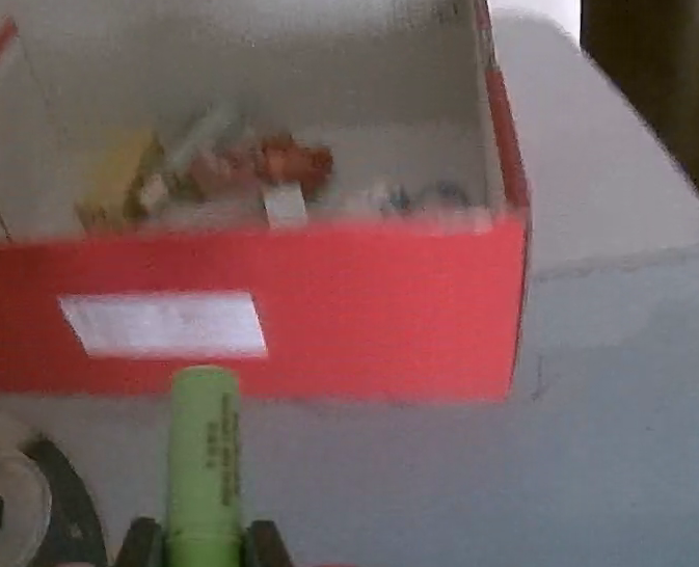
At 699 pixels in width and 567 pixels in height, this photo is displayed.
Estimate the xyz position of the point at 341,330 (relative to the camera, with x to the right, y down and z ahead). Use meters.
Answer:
(-0.003, 0.017, 0.285)

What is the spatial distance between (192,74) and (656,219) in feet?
0.89

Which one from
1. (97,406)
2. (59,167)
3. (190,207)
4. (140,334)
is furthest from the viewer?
(59,167)

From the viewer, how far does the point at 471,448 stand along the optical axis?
0.30m

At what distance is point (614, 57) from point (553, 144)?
5.321ft

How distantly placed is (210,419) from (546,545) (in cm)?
16.8

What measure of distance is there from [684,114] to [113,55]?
1584 mm

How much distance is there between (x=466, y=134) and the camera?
1.435 ft

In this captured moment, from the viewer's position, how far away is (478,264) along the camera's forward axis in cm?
25.1

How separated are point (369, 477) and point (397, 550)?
0.03m

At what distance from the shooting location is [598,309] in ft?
1.13

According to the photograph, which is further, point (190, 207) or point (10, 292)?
point (190, 207)

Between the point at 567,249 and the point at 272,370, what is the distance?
16.1 cm

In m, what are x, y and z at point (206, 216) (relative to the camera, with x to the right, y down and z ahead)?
(-0.070, -0.033, 0.375)

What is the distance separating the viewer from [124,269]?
0.26m

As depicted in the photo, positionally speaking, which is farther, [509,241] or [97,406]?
[97,406]

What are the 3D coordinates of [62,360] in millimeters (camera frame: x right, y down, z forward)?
(-123, 33, 316)

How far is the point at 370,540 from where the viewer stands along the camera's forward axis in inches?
10.92

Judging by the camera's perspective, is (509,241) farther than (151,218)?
No

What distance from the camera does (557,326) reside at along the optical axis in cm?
34.0

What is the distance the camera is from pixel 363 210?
350 mm

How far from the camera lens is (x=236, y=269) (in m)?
0.26

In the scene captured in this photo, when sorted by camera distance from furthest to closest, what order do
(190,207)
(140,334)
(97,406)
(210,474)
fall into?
(190,207), (97,406), (140,334), (210,474)
